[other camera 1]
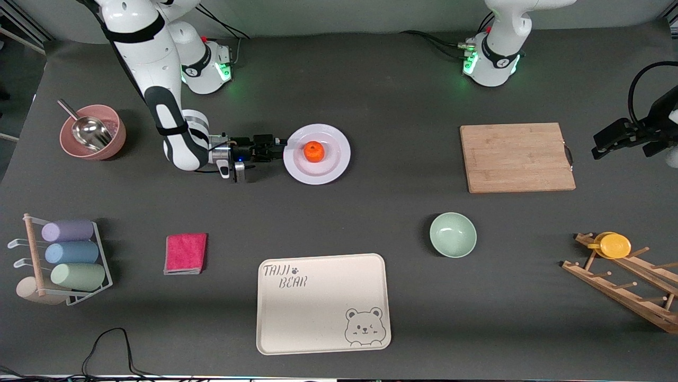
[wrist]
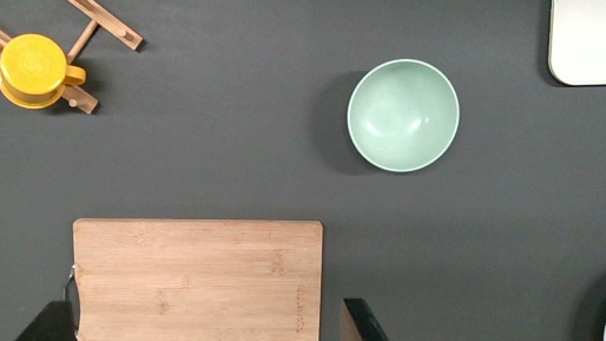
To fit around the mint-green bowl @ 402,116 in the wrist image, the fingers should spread 134 mm.
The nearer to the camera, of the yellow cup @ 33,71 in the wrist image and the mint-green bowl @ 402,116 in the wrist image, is the yellow cup.
